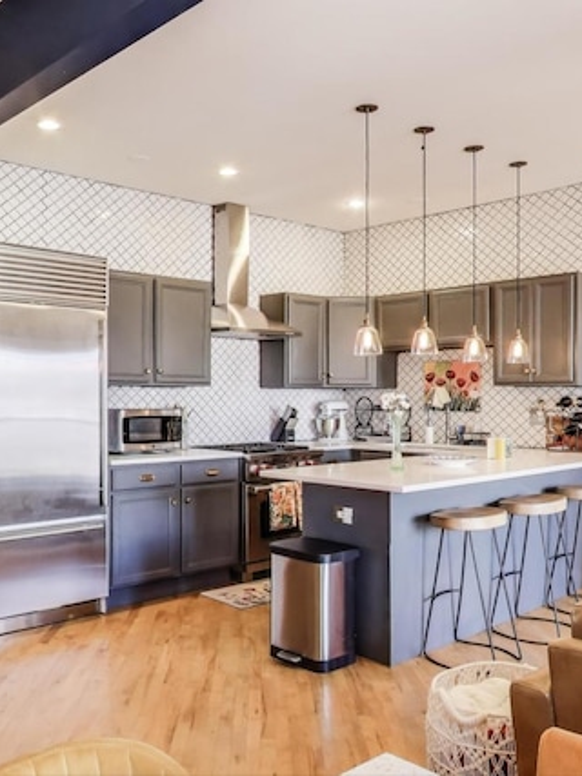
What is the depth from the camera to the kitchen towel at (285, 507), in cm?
600.0
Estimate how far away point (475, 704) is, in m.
2.713
